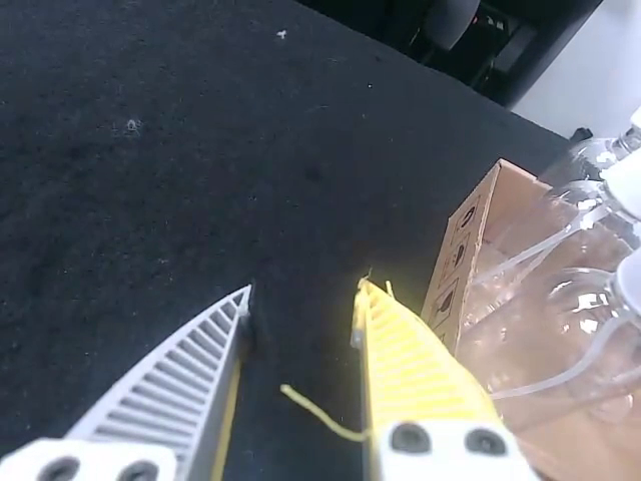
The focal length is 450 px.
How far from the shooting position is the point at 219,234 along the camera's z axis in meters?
0.219

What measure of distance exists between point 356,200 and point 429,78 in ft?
0.564

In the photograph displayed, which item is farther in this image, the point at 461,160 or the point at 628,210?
the point at 461,160

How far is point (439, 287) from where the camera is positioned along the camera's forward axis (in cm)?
22.2

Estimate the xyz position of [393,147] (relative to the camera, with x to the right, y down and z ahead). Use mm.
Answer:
(56, -57, 303)

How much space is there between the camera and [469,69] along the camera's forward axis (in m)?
1.695

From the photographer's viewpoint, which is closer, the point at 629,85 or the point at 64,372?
the point at 64,372

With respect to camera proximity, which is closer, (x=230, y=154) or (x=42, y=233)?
(x=42, y=233)

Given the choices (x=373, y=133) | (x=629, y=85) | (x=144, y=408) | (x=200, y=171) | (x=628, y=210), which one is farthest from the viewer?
(x=629, y=85)

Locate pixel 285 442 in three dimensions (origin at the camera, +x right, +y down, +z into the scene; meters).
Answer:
(-0.009, 0.079, 0.173)

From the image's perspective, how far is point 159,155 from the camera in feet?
0.781

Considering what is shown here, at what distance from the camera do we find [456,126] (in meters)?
0.344

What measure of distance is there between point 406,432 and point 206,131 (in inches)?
8.51

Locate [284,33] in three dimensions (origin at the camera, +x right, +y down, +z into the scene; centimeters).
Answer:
(-1.8, -15.3, 35.0)

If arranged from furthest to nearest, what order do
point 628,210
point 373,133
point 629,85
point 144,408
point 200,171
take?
1. point 629,85
2. point 373,133
3. point 200,171
4. point 628,210
5. point 144,408

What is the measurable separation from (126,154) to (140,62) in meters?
0.080

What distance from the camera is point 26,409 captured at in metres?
0.154

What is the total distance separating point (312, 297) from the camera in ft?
0.704

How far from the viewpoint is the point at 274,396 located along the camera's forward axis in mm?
182

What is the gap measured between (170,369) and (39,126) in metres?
0.194

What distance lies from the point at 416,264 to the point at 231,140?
124mm

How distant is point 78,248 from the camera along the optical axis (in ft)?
0.637

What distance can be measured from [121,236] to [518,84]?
180.6 centimetres
